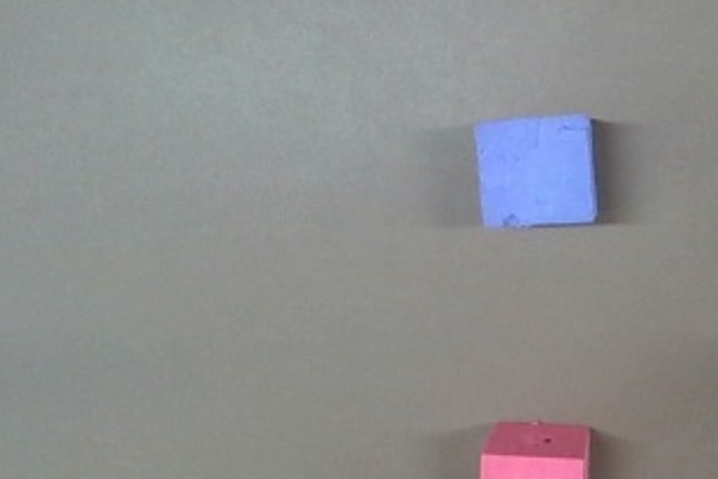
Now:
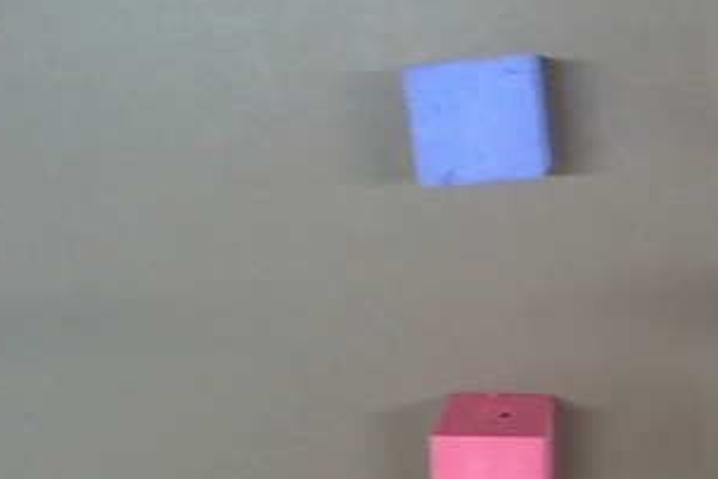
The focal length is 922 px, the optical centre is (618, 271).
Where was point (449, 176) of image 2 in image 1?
[509, 218]
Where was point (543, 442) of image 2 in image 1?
[583, 464]
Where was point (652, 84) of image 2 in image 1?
[691, 145]
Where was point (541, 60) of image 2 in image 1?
[593, 122]
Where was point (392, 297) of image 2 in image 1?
[449, 330]
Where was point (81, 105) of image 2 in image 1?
[186, 150]
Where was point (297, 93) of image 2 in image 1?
[376, 145]
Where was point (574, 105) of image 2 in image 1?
[620, 162]
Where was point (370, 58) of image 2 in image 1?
[442, 115]
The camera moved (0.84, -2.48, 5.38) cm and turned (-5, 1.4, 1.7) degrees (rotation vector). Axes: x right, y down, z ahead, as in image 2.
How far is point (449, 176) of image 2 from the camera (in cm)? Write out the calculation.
In image 1: (509, 218)
Lens distortion: small
Without the rotation = (509, 218) rotated by (5, -1.4, -1.7) degrees = (482, 140)
Disparity in y = 140 - 176 = -36 px
Pixels from centre = 140 - 271 = -131 px
Depth = (focal length · move down - pixels from centre · move ahead) / disparity = (922 · (-2.48) - (-131) · 5.38) / (-36) = (-2286.56 - (-704.78)) / (-36) = -1581.78 / (-36) = 43.9 cm
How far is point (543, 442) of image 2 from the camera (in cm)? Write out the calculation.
In image 1: (583, 464)
Lens distortion: small
Without the rotation = (583, 464) rotated by (5, -1.4, -1.7) degrees = (566, 383)
Disparity in y = 383 - 442 = -59 px
Pixels from centre = 383 - 271 = 112 px
Depth = (focal length · move down - pixels from centre · move ahead) / disparity = (922 · (-2.48) - 112 · 5.38) / (-59) = (-2286.56 - 602.56) / (-59) = -2889.12 / (-59) = 49.0 cm
